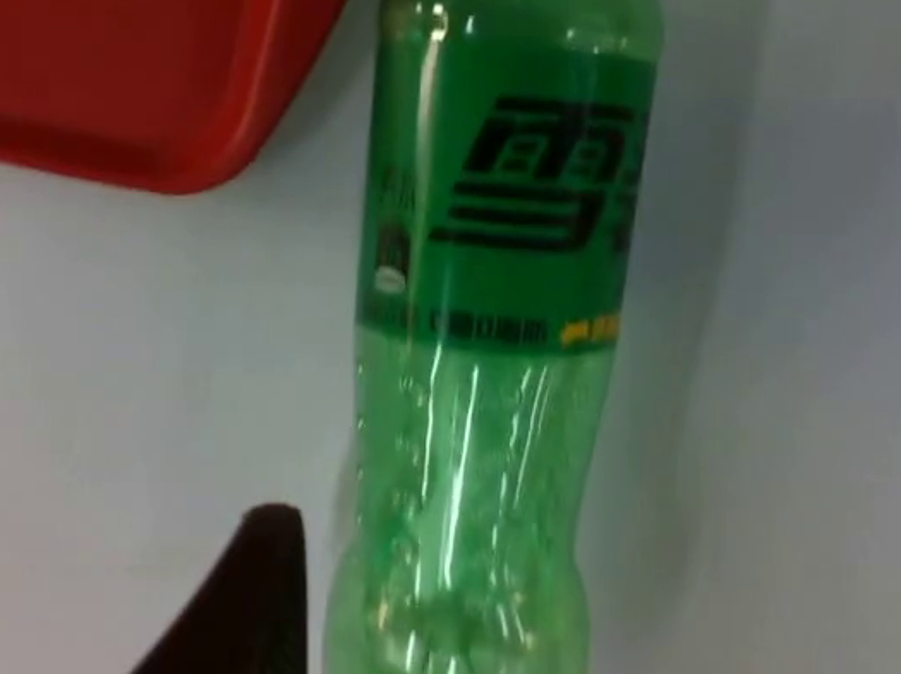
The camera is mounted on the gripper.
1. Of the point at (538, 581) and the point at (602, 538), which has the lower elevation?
The point at (602, 538).
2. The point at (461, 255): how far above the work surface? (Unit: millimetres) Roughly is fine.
Around 60 millimeters.
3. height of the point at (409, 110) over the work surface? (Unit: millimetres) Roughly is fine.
Around 54 millimeters.
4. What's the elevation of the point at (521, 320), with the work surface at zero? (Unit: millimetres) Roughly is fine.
Around 59 millimeters.
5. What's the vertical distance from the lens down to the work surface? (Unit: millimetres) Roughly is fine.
Around 267 millimeters.
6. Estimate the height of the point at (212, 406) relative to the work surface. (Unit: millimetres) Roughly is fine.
Around 0 millimeters.
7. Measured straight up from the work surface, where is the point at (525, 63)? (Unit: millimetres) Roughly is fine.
Around 59 millimeters.
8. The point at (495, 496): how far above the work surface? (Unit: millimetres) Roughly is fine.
Around 52 millimeters.
